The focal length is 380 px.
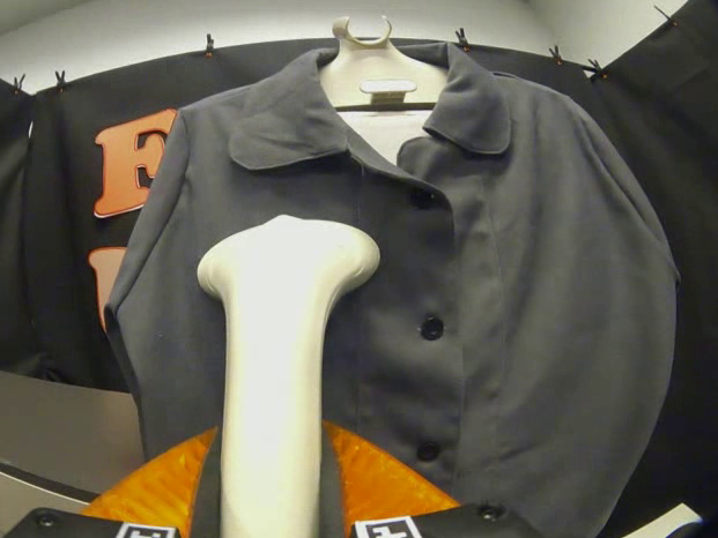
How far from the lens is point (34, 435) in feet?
0.85

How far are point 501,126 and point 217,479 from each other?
1.066ft

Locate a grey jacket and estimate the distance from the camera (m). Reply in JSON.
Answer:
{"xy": [444, 305], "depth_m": 0.250}

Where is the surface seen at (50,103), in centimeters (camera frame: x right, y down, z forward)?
(-101.4, -69.0, 85.8)

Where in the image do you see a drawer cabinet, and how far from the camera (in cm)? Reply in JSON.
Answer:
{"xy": [5, 443], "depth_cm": 21.8}

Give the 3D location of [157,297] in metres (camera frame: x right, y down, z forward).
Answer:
(-0.136, 0.022, 0.231)

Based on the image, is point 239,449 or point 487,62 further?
point 487,62

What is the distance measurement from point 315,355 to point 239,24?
1859mm

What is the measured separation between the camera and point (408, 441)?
231 millimetres

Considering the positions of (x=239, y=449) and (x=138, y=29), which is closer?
(x=239, y=449)

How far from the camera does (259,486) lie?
9.0cm

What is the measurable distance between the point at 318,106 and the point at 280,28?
5.217ft

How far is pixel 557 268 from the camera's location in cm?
26.1

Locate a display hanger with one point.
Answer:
(380,68)

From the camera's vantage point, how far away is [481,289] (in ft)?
0.84

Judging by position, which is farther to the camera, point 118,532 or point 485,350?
point 485,350

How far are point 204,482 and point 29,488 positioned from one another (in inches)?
11.92

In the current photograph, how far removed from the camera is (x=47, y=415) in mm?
323

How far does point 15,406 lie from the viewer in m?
0.32

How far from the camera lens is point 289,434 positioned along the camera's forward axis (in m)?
0.11
